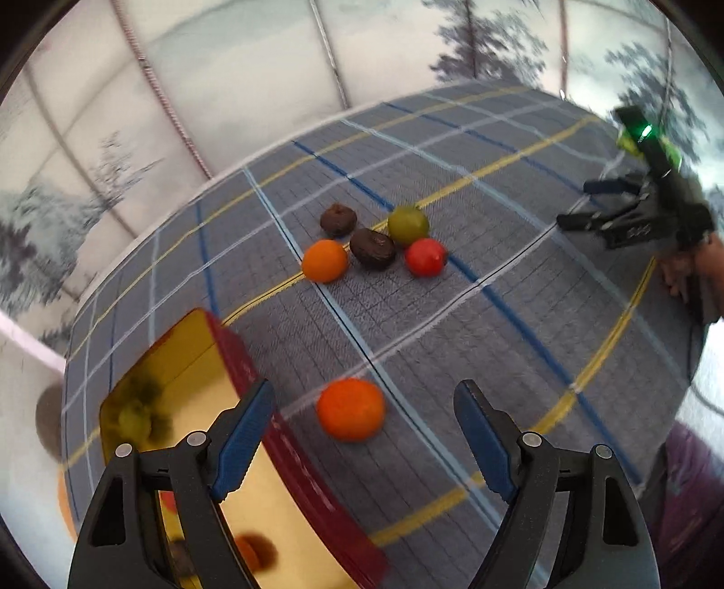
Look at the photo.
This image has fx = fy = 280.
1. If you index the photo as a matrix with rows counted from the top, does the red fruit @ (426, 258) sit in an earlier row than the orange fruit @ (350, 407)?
yes
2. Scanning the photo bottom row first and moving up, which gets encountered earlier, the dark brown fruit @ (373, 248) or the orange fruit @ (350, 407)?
the orange fruit
